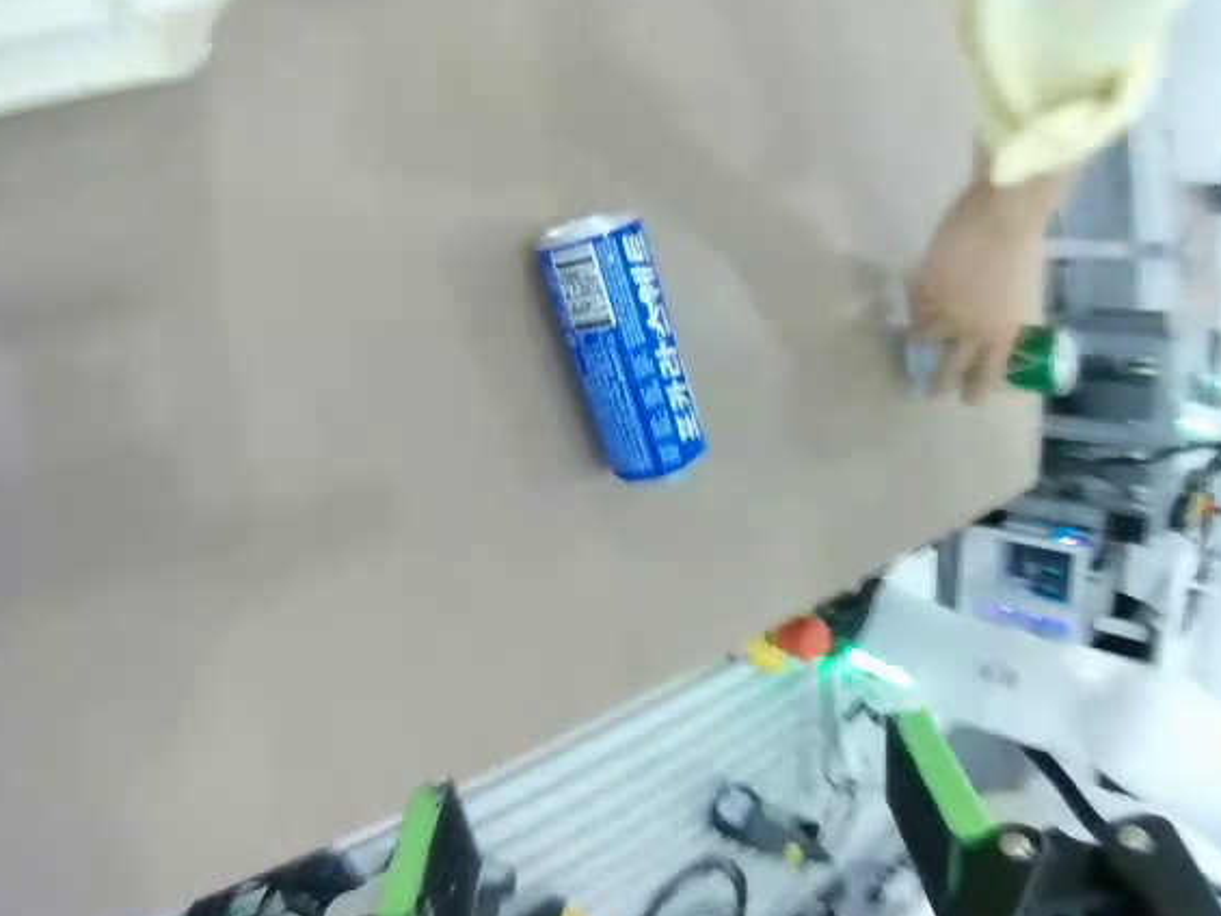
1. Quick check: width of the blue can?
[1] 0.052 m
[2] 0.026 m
[1] 0.052 m
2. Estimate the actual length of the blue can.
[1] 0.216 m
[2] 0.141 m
[2] 0.141 m
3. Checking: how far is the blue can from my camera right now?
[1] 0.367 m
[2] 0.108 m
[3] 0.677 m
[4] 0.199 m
[1] 0.367 m
